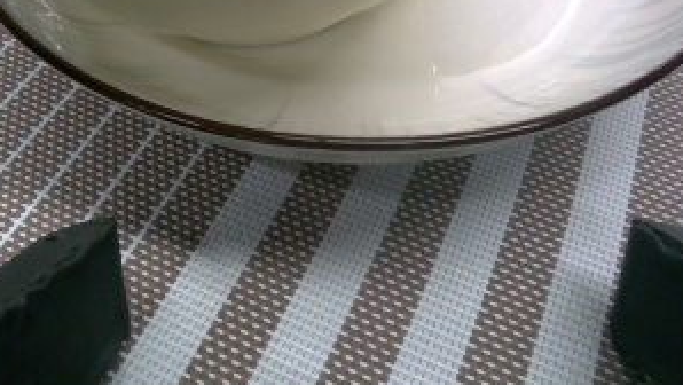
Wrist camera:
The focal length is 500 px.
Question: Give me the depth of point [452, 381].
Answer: 89 millimeters

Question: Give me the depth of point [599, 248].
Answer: 104 millimeters

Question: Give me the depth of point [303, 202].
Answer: 107 millimeters

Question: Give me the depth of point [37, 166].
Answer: 109 millimeters

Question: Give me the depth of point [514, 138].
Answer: 79 millimeters

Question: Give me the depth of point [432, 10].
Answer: 127 millimeters

